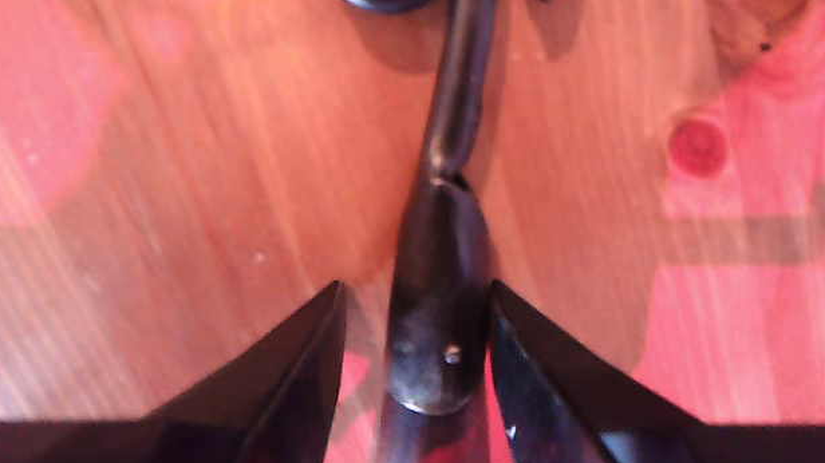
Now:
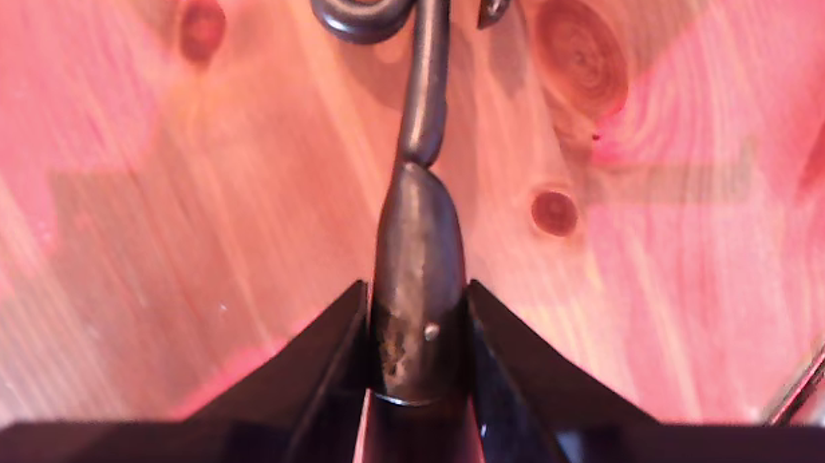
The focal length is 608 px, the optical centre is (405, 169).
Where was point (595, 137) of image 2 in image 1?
[763, 46]
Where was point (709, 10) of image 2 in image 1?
out of view
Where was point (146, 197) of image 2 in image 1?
[164, 108]
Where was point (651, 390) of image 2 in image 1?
[790, 377]
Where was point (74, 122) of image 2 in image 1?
[69, 1]
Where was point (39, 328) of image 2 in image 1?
[23, 276]
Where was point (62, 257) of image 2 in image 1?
[52, 185]
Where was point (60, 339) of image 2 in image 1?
[50, 291]
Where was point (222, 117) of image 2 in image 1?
[269, 1]
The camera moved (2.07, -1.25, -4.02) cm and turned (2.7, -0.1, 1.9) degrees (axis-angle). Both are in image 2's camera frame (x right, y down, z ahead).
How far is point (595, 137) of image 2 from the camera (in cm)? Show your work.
Same point in image 1: (763, 46)
Lens distortion: small
Corrected for the turn = (763, 46) rotated by (-2.7, 0.1, -1.9) degrees = (757, 64)
Parallax in x = 757 - 595 = 162 px
Pixels from centre = 757 - 405 = 352 px
Depth = (focal length × move right - pixels from centre × move ahead) / parallax = (608 × 2.07 - 352 × (-4.02)) / 162 = (1258.56 - (-1415.04)) / 162 = 2673.6 / 162 = 16.5 cm
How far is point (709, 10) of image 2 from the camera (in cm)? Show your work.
Same point in image 1: out of view, so can't triangulate
Estimated depth ≈ 15.9 cm
